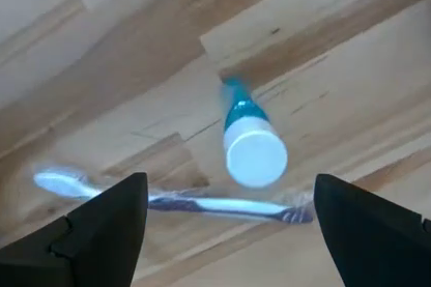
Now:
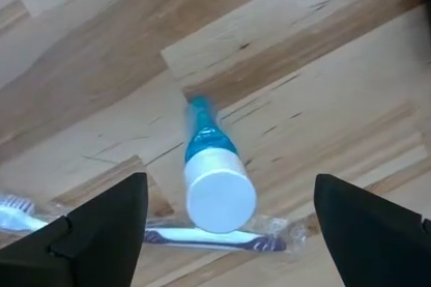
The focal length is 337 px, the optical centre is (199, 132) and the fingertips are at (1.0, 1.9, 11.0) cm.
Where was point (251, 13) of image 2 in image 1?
[282, 1]
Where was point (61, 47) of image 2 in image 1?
[111, 35]
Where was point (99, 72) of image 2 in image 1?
[144, 57]
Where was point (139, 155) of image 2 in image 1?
[179, 132]
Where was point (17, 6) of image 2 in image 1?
[74, 0]
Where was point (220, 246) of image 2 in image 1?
[252, 216]
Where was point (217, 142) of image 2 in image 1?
[253, 113]
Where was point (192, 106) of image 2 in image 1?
[227, 86]
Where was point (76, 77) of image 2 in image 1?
[124, 62]
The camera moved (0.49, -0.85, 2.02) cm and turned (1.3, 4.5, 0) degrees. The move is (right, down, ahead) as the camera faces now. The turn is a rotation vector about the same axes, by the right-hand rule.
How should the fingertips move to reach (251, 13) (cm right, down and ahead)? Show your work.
Same point in image 1: (282, 1)
Lens distortion: small
Without the rotation = (282, 1) rotated by (-1.3, -4.5, 0) degrees = (254, 12)
Parallax in x = 254 - 251 = 3 px, too small to triangulate
Depth ≈ 17.2 cm
Right of the camera = (x - centre x) · depth / focal length = (251 - 199) · 17.2 / 337 = 2.7 cm
Down from the camera = (y - centre y) · depth / focal length = (13 - 132) · 17.2 / 337 = -6.1 cm
Offset = (right, down, depth) - fingertips = (2.7, -6.1, 17.2) - (1.0, 1.9, 11.0) = (1.7, -8.0, 6.2) cm
Is that point where the fingertips would close? no
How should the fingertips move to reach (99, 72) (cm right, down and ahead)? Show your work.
Same point in image 1: (144, 57)
Lens distortion: small
Without the rotation = (144, 57) rotated by (-1.3, -4.5, 0) degrees = (117, 64)
Parallax in x = 117 - 99 = 18 px
Pixels from centre = 117 - 199 = -82 px
Depth = (focal length · move right - pixels from centre · move ahead) / parallax = (337 · 0.49 - (-82) · 2.02) / 18 = (165.13 - (-165.64)) / 18 = 330.77 / 18 = 18.4 cm
Right of the camera = (x - centre x) · depth / focal length = (99 - 199) · 18.4 / 337 = -5.5 cm
Down from the camera = (y - centre y) · depth / focal length = (72 - 132) · 18.4 / 337 = -3.3 cm
Offset = (right, down, depth) - fingertips = (-5.5, -3.3, 18.4) - (1.0, 1.9, 11.0) = (-6.5, -5.2, 7.4) cm
Is that point where the fingertips would close? no
